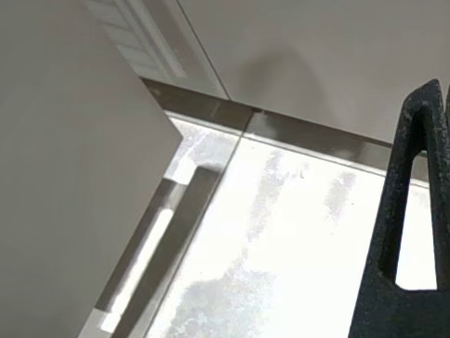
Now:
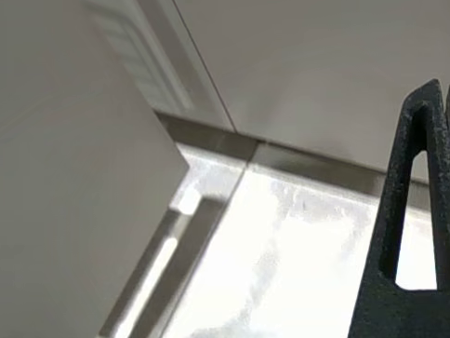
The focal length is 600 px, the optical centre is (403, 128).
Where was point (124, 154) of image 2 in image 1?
[113, 127]
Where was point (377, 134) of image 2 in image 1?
[373, 104]
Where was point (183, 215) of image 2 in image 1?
[178, 185]
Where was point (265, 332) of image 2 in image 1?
[263, 304]
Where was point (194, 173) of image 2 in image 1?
[188, 142]
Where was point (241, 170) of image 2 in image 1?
[236, 138]
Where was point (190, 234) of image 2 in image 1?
[185, 204]
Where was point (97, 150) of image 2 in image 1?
[84, 124]
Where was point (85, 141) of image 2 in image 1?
[70, 115]
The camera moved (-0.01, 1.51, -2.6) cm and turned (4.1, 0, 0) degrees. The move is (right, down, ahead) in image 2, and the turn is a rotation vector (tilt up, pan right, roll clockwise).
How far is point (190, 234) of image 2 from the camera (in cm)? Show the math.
Match in image 1: (185, 204)
Lens distortion: small
Without the rotation = (185, 204) rotated by (-4.1, 0, 0) degrees = (182, 248)
Shift in y = 248 − 234 = 14 px
Pixels from centre = 248 − 128 = 120 px
Depth = (focal length × move down − pixels from centre × move ahead) / shift = (600 × 1.51 − 120 × (-2.6)) / 14 = (906 − (-312)) / 14 = 1218 / 14 = 87.0 cm
